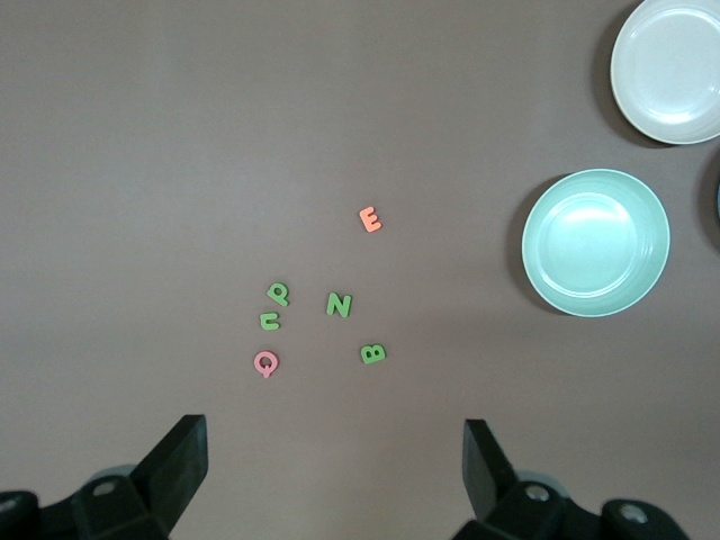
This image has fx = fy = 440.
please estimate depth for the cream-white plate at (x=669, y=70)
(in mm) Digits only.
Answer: 571
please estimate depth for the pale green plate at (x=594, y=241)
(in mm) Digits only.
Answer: 599
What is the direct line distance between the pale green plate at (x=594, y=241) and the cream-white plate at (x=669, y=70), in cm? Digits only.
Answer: 24.1
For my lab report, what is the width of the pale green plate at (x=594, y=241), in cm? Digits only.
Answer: 19.6
